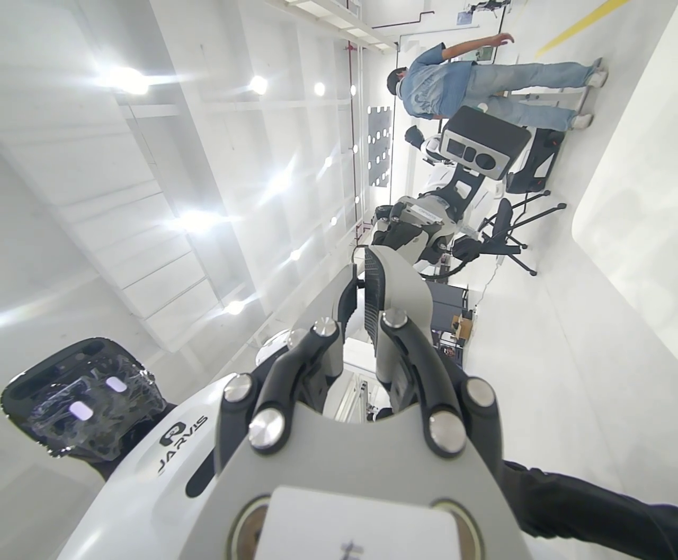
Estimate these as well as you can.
Input: Where along the depth axis is the spot at (211, 293), counting from the camera (meters)? No need to be exact. Answer in JSON.
Output: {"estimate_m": 3.6}
Input: Distance of the spot at (172, 237) from camera < 4 metres? Answer in JSON.
Output: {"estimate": true}
Input: Between the spot at (150, 75) and the spot at (224, 228), what's closest to the camera? Answer in JSON.
Output: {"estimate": "spot at (150, 75)"}
Input: Is the spot at (175, 181) less than 4 metres from the camera? Answer in JSON.
Output: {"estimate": true}
Input: Q: distance between the spot at (150, 75) and the spot at (364, 126) (meters)? No need to be exact. Answer in JSON.
Output: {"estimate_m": 4.5}
